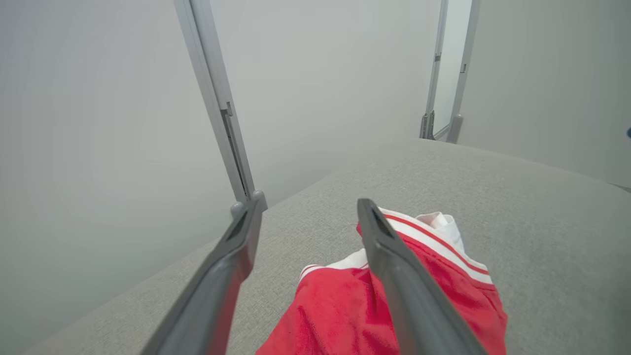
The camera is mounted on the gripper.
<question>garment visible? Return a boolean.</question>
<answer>True</answer>
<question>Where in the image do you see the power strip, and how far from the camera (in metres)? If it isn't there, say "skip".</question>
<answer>skip</answer>
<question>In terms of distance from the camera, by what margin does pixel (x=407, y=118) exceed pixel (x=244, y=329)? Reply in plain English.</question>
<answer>Taking pixel (x=244, y=329) as the reference, pixel (x=407, y=118) is farther away by 0.893 metres.</answer>
